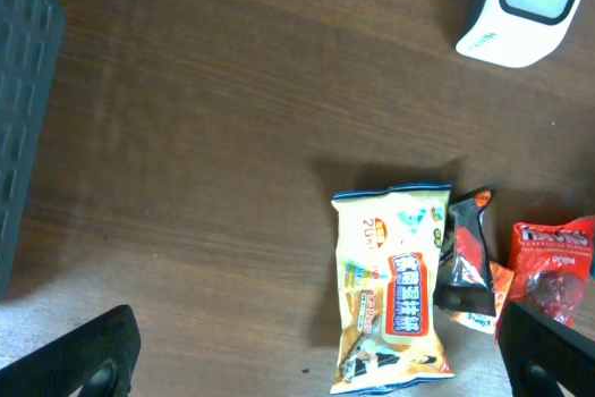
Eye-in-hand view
| the red snack packet near (551, 256) depth along approach from the jaw tips (centimeters) | 25.5 |
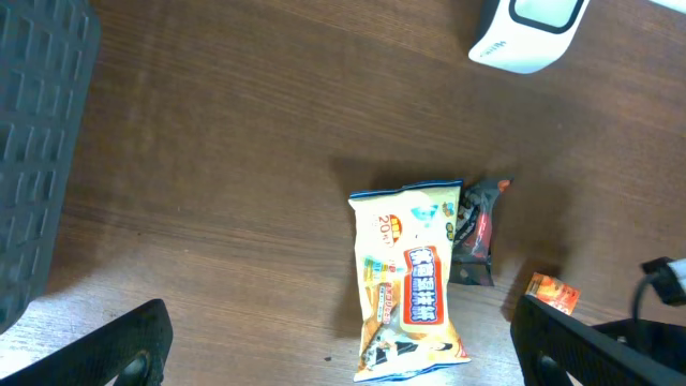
| the packet near (470, 272) depth along approach from the jaw tips (centimeters) | 26.0 |
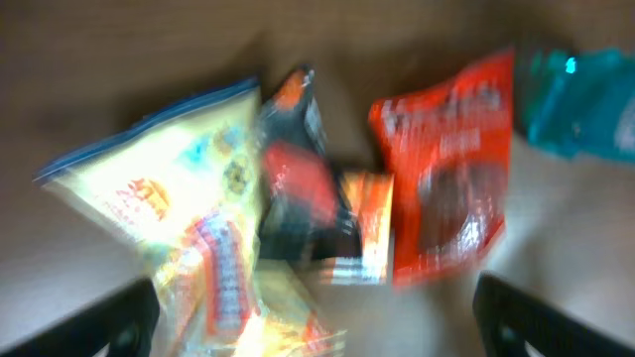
| the packet near (442, 127) depth along approach from the jaw tips (centimeters) | 13.7 |
